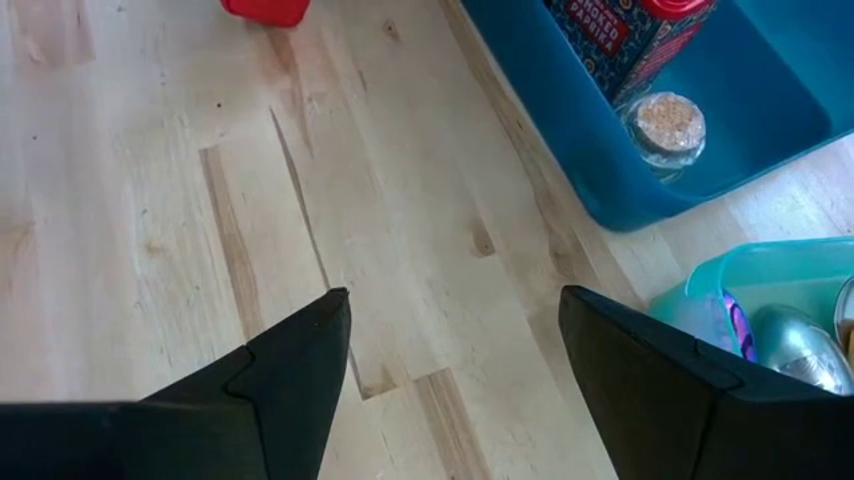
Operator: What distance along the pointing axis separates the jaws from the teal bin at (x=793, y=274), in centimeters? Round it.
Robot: 10
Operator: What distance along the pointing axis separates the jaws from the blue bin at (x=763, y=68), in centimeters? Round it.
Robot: 19
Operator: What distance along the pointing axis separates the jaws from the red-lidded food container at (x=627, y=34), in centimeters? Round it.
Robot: 13
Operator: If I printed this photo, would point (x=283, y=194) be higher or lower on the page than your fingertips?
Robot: higher
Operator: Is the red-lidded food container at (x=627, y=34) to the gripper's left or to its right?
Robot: right
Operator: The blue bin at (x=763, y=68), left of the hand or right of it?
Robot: right
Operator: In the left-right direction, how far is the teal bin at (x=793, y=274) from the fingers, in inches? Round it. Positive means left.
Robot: -7
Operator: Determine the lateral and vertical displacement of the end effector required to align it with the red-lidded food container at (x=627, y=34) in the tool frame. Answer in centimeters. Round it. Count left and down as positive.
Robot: -8, -7
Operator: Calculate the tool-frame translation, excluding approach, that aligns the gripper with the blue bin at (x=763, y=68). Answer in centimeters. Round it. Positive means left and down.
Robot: -20, -6
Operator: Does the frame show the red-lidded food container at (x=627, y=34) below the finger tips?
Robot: no
